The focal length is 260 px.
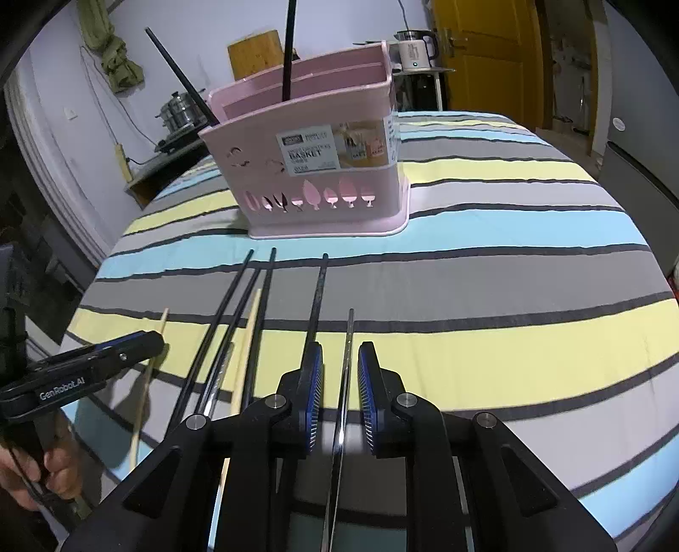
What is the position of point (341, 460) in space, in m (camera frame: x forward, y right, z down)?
(0.102, 0.002, 0.082)

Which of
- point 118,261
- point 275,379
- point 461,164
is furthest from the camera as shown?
point 118,261

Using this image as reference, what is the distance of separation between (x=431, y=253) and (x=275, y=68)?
219mm

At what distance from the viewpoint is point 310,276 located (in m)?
0.180

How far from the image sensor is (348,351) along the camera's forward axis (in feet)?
0.454

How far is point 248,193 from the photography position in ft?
0.645

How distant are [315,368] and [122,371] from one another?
20.0 centimetres

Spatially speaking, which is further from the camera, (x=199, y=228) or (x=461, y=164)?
(x=199, y=228)

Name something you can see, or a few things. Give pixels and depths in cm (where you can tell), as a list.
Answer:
- thin metal chopstick (348,335): 14.5 cm
- pink utensil basket (322,169): 16.4 cm
- white kettle (413,53)
- yellow door (484,46)

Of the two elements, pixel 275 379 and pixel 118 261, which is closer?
pixel 275 379

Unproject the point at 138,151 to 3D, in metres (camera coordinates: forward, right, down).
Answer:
(1.084, -1.215, -0.811)

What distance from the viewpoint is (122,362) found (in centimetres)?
12.7

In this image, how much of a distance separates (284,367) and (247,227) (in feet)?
0.514

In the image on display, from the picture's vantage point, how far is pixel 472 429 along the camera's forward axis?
62 mm

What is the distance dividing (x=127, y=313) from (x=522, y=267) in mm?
355

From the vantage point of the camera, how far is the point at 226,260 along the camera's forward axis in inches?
8.52

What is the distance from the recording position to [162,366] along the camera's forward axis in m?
0.159

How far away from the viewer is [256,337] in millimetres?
157
